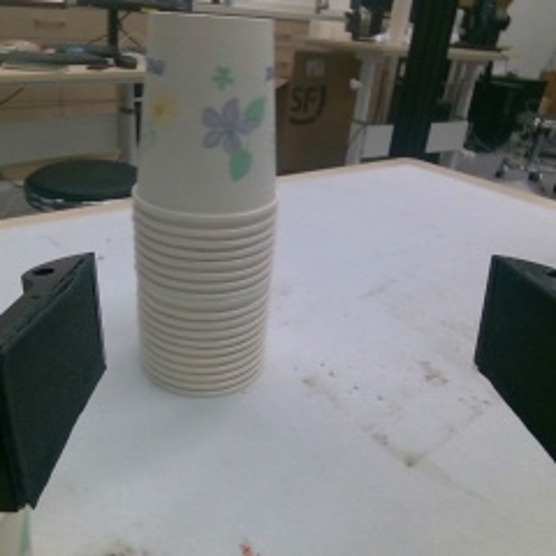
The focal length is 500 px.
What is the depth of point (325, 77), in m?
2.640
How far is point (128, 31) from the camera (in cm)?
231.5
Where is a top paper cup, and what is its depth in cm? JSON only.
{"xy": [209, 86], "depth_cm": 19.9}
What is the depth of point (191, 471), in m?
0.224
